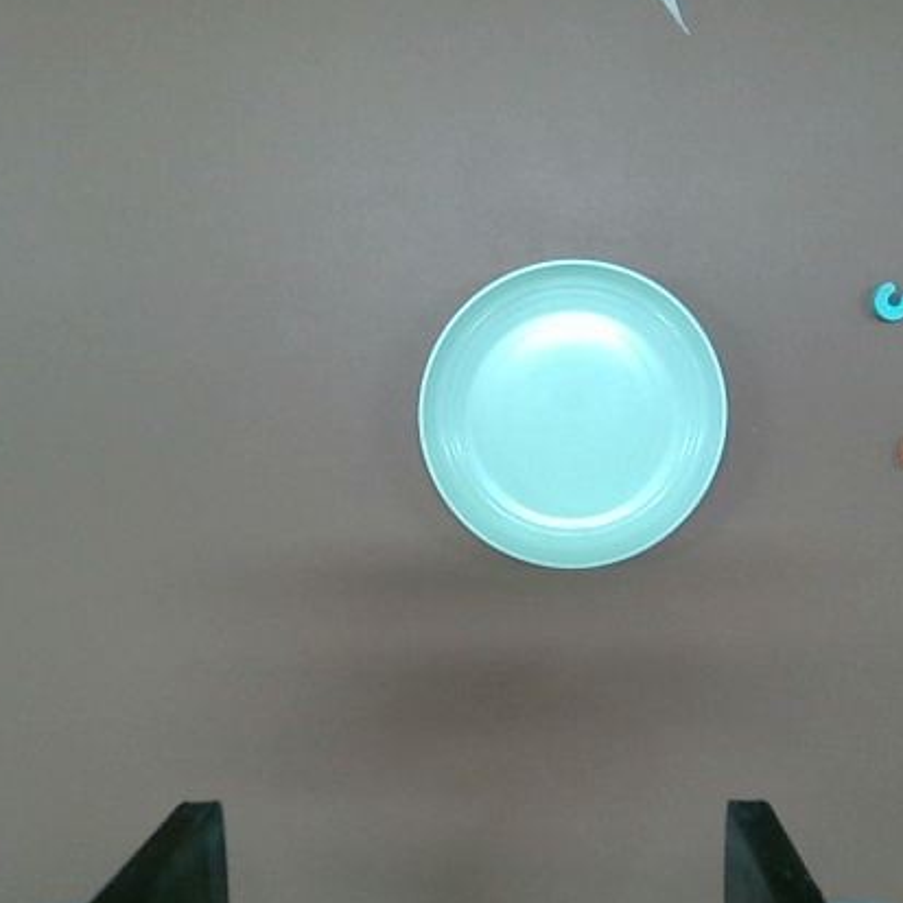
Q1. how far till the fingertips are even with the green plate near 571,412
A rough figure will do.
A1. 40 cm.

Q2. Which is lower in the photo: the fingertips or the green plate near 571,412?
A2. The fingertips.

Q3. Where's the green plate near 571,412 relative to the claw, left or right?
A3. Right.

